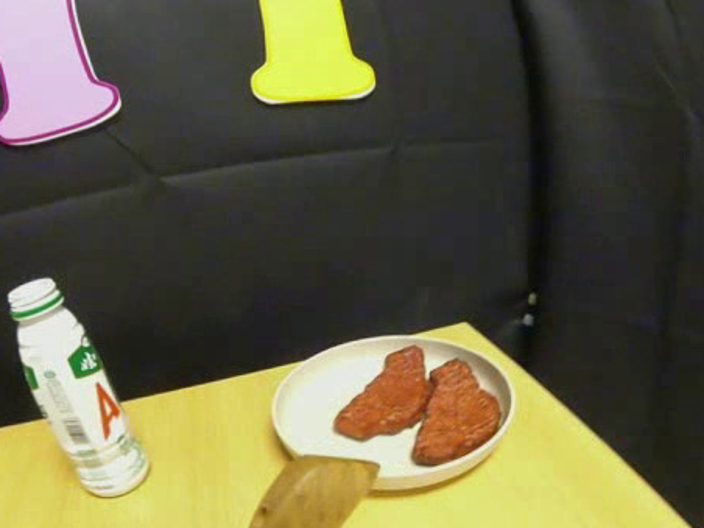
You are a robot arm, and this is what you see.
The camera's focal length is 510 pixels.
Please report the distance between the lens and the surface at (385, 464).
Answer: 34.8 cm
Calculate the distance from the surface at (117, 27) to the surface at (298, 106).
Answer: 25.7 cm
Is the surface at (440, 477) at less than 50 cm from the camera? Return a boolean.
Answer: true
